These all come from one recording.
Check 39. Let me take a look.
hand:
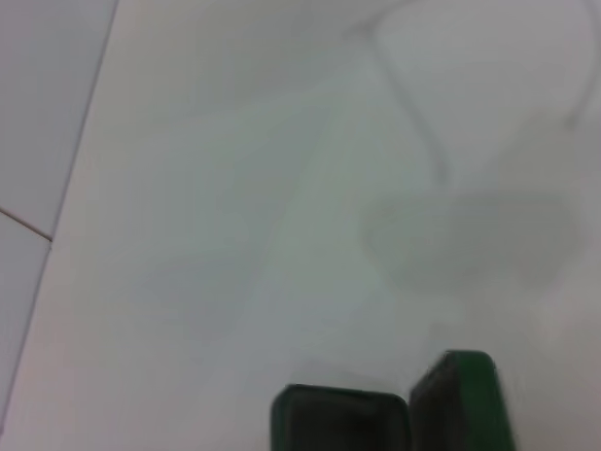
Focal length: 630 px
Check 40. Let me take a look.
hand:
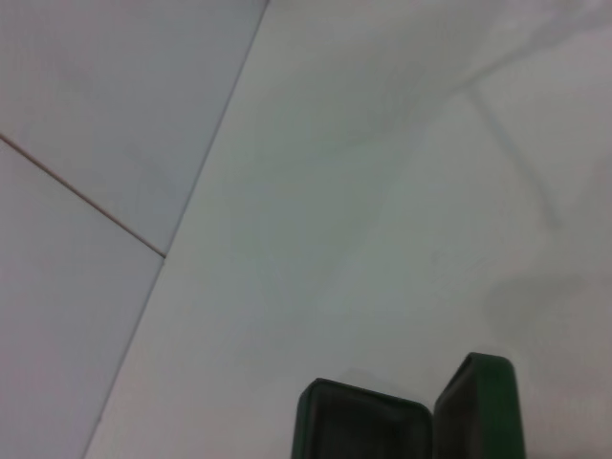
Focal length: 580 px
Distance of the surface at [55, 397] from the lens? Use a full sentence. Measured from the camera, the surface at [55, 397] is 39.7 cm away.
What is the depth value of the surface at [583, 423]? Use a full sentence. The distance between the lens and the surface at [583, 423] is 23.9 cm.
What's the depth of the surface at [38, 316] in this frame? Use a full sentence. The range from the camera to the surface at [38, 316] is 39.4 cm.
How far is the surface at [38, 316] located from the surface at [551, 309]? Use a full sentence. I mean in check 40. Taking depth into account, the surface at [38, 316] and the surface at [551, 309] are 31.7 cm apart.
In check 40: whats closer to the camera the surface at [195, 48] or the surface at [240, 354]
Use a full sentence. The surface at [195, 48] and the surface at [240, 354] differ in depth, and the closer of them is the surface at [240, 354].
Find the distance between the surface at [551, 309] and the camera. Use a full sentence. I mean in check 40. The surface at [551, 309] lies at roughly 27.4 cm from the camera.
